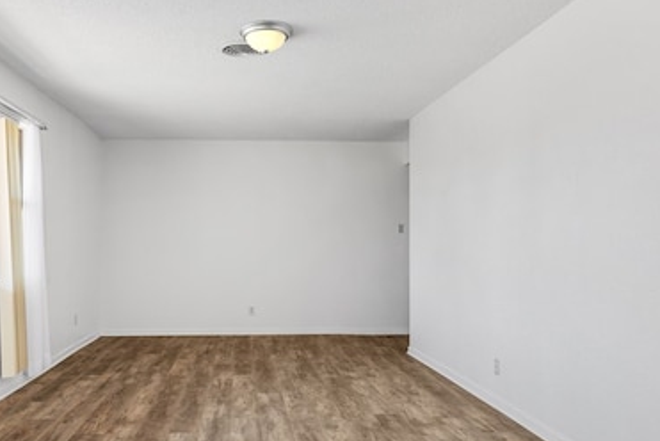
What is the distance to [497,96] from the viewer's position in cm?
420

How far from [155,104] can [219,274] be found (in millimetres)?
2707

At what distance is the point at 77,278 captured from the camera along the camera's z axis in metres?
5.72

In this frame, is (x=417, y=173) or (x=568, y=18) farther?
(x=417, y=173)

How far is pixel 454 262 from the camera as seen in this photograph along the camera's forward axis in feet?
16.2

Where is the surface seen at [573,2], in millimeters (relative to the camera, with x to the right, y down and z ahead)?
(1362, -1247, 3289)

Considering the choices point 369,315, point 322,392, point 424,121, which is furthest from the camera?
point 369,315

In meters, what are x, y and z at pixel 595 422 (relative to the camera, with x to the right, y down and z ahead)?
(1.37, 1.07, 3.03)

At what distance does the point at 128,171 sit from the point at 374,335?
401 cm

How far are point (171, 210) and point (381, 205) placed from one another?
114 inches

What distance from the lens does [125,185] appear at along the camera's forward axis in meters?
6.86

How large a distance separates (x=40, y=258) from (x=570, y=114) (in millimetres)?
4140

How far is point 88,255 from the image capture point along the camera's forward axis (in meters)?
6.12

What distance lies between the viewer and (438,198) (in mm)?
5317

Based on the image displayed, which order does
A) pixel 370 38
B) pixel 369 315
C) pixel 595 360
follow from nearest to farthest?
1. pixel 595 360
2. pixel 370 38
3. pixel 369 315

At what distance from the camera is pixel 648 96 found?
2743mm

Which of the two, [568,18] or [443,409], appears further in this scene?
[443,409]

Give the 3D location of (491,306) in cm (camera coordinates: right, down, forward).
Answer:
(119, 66, 421)

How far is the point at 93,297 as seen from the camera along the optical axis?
637 centimetres

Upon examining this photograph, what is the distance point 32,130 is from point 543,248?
4082mm

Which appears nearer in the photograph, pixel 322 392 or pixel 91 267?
pixel 322 392

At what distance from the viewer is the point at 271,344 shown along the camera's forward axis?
21.0 ft

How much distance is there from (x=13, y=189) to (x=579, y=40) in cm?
407
